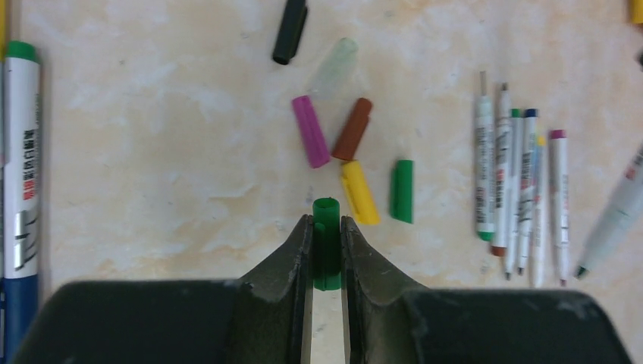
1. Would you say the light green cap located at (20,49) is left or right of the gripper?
left
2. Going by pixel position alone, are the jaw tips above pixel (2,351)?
yes
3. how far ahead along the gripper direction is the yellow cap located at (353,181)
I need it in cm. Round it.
~5 cm
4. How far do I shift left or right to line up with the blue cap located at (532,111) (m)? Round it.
0.17 m right
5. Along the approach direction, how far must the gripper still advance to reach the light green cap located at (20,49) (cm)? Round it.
~5 cm
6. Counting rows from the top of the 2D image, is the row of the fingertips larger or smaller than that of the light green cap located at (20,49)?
larger
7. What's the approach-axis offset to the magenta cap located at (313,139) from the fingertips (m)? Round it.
~0.06 m
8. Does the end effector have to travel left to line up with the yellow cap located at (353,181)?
no
